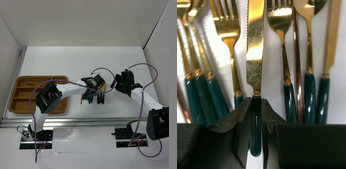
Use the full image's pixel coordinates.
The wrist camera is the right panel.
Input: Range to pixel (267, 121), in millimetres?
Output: 83 millimetres
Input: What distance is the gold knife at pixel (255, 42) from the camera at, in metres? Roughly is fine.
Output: 0.13 metres
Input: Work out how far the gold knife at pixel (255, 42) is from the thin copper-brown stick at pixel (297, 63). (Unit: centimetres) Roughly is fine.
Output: 5 centimetres
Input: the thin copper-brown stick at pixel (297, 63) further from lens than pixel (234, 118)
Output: yes
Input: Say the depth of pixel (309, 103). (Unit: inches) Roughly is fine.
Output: 6 inches
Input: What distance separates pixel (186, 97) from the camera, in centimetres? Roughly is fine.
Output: 16 centimetres
